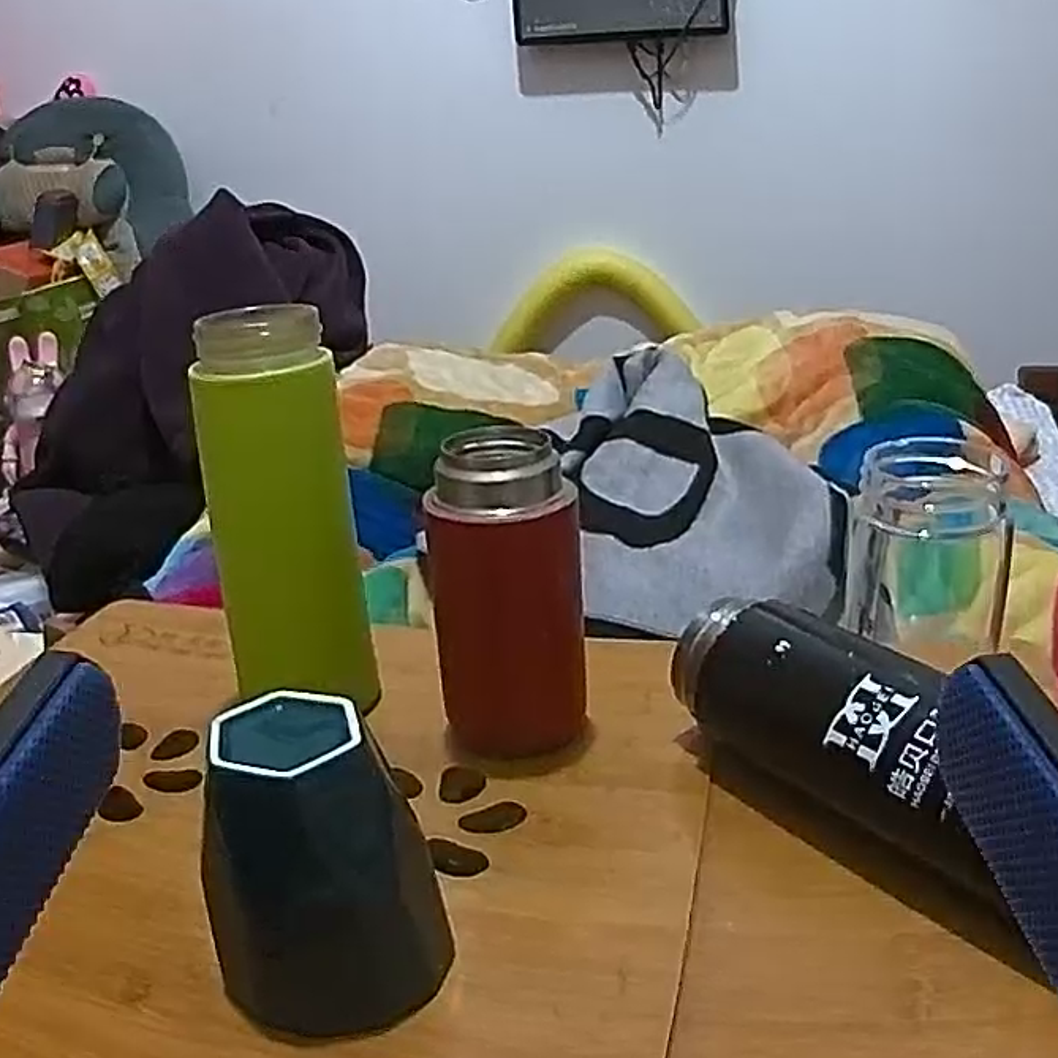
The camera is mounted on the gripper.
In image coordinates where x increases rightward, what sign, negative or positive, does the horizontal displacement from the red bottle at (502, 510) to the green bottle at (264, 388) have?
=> negative
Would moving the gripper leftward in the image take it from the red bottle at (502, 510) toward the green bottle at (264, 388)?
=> yes
